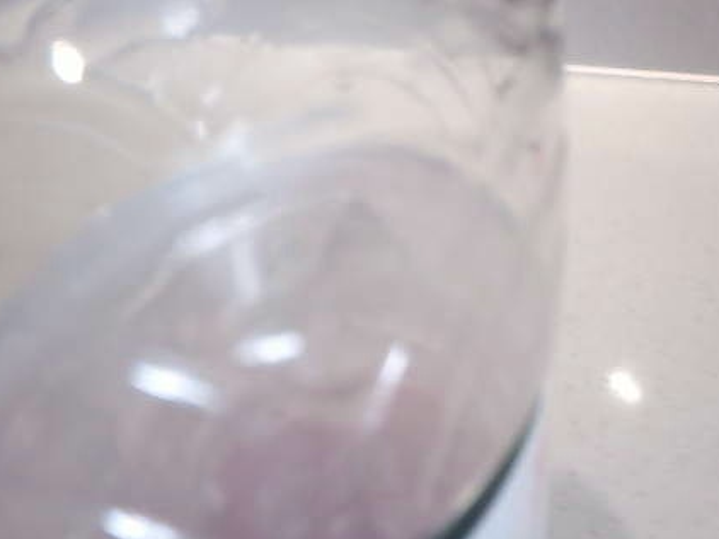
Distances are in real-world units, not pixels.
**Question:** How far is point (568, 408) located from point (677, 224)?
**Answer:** 11.6 cm

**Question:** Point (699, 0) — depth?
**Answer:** 38.6 cm

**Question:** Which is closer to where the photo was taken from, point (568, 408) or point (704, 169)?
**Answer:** point (568, 408)

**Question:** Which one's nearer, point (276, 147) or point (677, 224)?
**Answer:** point (677, 224)

